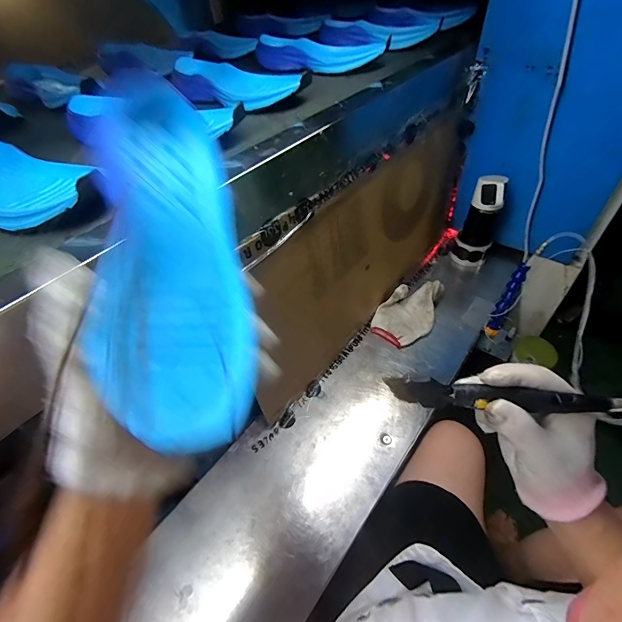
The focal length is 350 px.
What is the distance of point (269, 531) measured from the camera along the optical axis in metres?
0.488

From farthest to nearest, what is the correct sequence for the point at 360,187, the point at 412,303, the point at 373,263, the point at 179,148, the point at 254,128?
the point at 412,303 → the point at 373,263 → the point at 360,187 → the point at 254,128 → the point at 179,148

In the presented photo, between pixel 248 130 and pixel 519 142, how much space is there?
1.889ft

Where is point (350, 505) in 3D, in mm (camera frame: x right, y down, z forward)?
(57, 283, 507)

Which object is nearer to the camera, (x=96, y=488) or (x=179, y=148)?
(x=96, y=488)

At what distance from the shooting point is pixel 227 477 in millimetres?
538

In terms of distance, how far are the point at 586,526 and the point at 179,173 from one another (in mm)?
394

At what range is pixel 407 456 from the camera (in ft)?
1.819

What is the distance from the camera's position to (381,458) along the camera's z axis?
547mm

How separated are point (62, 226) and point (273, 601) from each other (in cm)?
49.1

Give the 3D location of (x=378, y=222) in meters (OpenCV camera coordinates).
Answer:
(0.120, -0.158, 0.623)

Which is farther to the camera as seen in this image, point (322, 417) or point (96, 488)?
point (322, 417)

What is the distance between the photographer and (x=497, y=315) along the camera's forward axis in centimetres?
66.0

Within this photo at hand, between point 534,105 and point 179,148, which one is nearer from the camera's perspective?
point 179,148

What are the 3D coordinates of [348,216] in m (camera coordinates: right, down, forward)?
(0.057, -0.143, 0.528)

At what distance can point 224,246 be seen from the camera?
247mm

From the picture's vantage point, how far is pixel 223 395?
21.0cm

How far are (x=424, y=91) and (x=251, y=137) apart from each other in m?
0.355

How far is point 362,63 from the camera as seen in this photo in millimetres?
557

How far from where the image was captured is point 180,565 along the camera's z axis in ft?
1.517

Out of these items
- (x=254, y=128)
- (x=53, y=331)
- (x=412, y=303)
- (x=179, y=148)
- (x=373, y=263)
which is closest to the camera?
(x=53, y=331)

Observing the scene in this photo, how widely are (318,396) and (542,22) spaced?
72.3 centimetres

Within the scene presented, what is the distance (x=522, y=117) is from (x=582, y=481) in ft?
2.245
